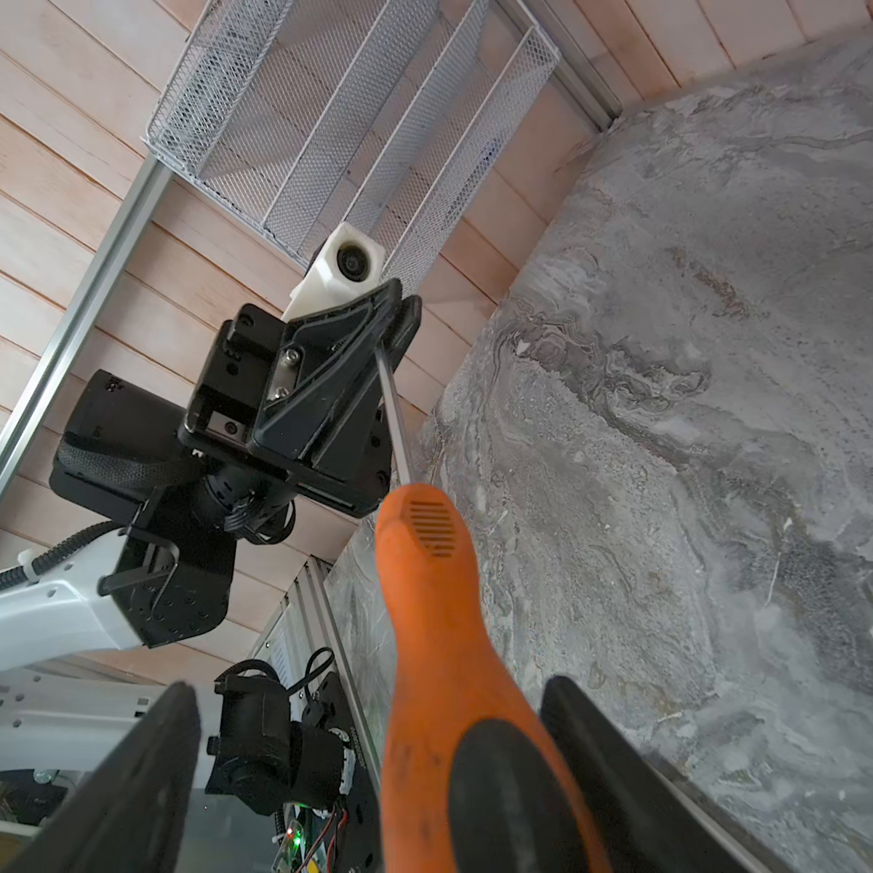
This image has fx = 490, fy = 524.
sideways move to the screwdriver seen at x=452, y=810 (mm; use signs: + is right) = 11
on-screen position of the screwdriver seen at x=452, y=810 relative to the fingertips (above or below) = below
